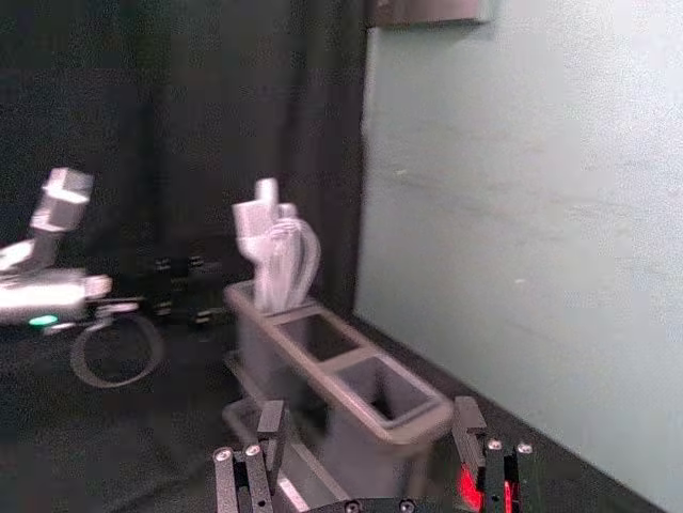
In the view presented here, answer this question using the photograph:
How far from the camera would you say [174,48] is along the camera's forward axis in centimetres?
81.1

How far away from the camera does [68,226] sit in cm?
38.9

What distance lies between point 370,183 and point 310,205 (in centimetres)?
17.0

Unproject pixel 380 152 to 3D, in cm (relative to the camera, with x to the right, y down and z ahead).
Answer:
(9.7, -26.0, 103.6)

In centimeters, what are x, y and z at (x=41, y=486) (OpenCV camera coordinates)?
(-27.4, 20.9, 38.0)

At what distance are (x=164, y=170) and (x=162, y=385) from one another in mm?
537

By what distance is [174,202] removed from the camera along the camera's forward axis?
0.94 meters

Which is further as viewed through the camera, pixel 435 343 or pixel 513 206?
pixel 435 343

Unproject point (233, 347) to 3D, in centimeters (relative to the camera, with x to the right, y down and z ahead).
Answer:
(-15.4, 12.9, 60.0)

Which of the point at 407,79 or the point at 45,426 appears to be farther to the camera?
the point at 407,79

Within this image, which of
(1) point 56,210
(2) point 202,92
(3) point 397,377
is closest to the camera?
(3) point 397,377

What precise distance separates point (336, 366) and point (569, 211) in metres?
0.60

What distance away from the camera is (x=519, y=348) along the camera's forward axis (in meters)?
0.86

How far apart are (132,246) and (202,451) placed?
611 mm

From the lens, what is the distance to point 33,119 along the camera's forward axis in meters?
0.74

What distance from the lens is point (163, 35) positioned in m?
0.79

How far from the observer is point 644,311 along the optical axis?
2.194 feet

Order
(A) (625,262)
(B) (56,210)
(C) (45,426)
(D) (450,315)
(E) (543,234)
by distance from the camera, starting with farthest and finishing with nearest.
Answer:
(D) (450,315), (E) (543,234), (A) (625,262), (C) (45,426), (B) (56,210)

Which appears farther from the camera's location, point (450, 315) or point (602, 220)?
point (450, 315)

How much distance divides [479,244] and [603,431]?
1.351 feet

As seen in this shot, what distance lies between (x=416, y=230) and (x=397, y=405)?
723mm

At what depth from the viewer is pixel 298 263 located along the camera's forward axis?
40.9cm

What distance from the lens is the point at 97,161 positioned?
81.6cm
